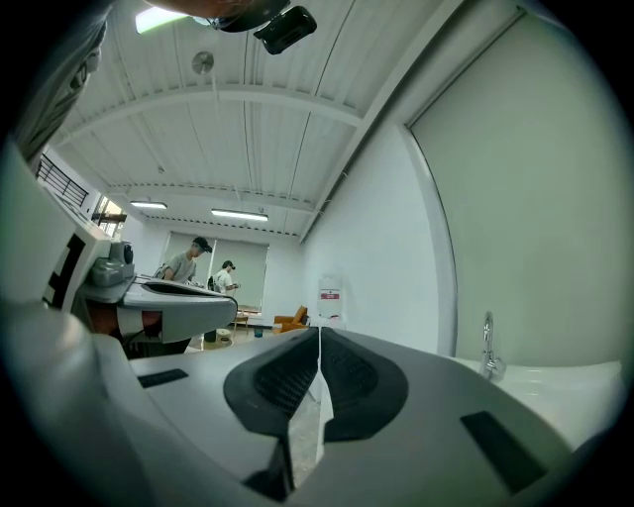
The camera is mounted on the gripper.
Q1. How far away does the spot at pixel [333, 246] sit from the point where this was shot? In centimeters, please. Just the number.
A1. 216.6

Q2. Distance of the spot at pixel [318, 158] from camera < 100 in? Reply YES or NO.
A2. YES

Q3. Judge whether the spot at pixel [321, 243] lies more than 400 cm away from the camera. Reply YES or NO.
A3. NO

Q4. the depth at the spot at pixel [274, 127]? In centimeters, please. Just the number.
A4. 146.9

